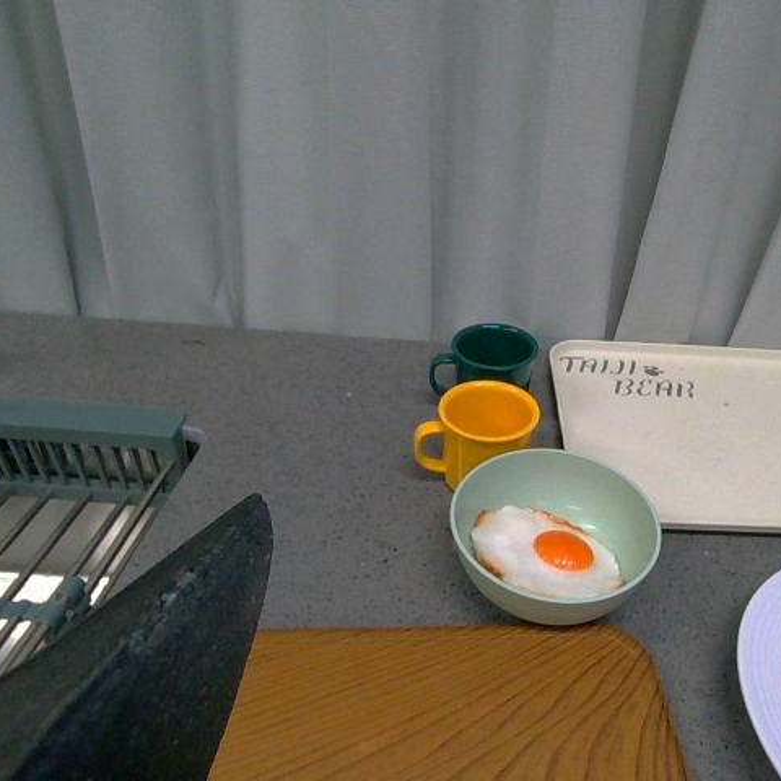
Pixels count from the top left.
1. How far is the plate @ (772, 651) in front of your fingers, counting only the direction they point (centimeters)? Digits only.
16.9
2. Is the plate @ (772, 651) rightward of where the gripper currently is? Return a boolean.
True
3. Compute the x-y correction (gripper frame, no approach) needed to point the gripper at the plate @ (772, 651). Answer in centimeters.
15.9 right, 24.4 down
